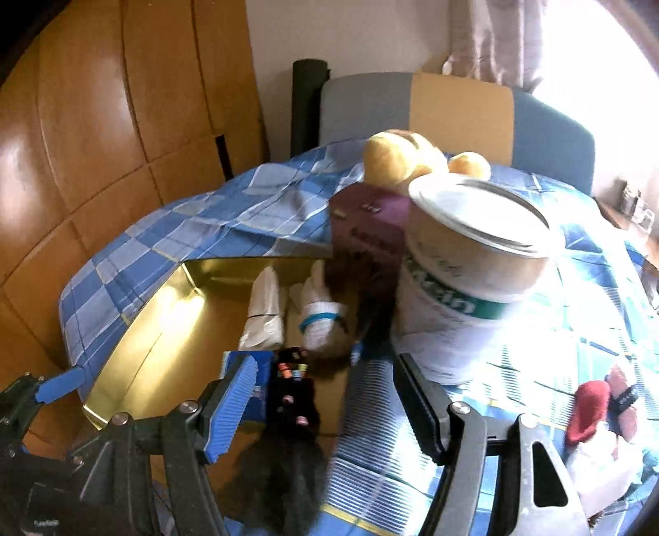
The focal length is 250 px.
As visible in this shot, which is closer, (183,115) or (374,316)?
(374,316)

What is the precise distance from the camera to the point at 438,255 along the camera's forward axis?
149mm

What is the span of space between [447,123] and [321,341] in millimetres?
844

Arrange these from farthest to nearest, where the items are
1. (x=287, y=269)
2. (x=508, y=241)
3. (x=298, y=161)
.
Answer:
(x=298, y=161), (x=287, y=269), (x=508, y=241)

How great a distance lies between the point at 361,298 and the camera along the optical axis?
292 mm

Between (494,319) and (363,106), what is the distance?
0.93m

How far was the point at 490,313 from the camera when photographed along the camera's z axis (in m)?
0.14

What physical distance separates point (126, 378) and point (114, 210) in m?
0.79

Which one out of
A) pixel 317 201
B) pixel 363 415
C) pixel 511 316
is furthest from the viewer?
pixel 317 201

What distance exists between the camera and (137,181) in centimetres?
71.7

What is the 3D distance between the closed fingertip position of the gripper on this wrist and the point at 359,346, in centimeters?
14.0

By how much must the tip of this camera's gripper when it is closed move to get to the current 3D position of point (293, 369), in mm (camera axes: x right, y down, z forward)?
(-27, 33, 76)

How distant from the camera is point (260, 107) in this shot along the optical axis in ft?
3.75

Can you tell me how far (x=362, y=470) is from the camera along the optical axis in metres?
0.16

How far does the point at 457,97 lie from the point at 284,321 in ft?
2.93

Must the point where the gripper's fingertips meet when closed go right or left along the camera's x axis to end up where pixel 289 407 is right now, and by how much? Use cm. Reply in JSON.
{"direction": "left", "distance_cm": 2.8}

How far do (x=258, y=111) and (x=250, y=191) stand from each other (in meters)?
0.86

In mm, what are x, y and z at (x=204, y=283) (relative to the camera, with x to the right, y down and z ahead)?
(-189, -7, 367)

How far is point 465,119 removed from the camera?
0.61 metres

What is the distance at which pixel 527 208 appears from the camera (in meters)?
0.15

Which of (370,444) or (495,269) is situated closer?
(495,269)

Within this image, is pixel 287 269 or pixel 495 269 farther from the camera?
pixel 287 269

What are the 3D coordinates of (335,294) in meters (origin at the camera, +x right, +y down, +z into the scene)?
(0.012, 0.007, 0.271)

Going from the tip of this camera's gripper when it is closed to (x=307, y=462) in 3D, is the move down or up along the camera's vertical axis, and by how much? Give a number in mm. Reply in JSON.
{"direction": "down", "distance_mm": 72}

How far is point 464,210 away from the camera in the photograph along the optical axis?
142 mm

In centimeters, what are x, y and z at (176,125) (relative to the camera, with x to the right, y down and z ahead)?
(-62.2, -67.9, 76.8)

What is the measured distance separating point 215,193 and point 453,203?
30.26 inches
